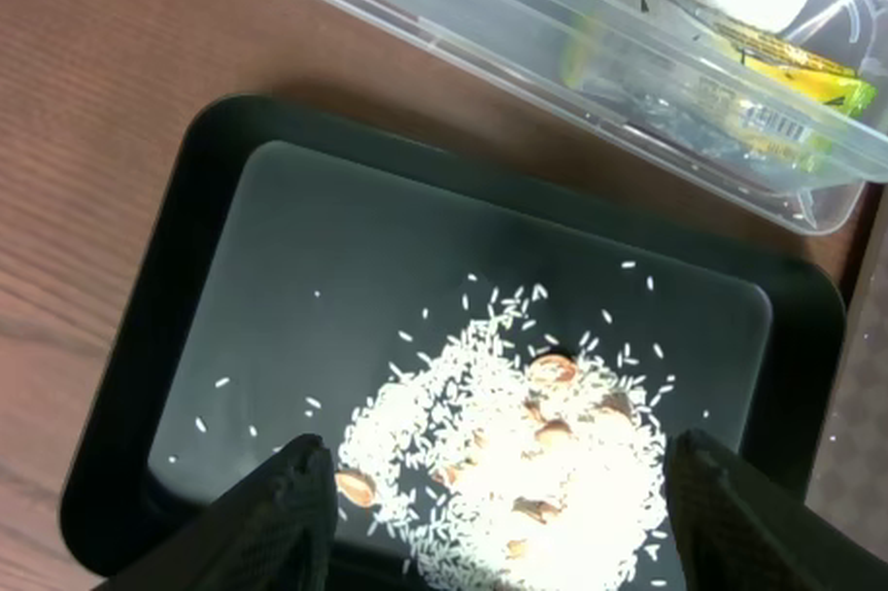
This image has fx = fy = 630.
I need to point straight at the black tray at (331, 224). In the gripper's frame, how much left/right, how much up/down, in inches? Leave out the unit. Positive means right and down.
(-2.8, 1.7)
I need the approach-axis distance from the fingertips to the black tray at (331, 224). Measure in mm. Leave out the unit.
183
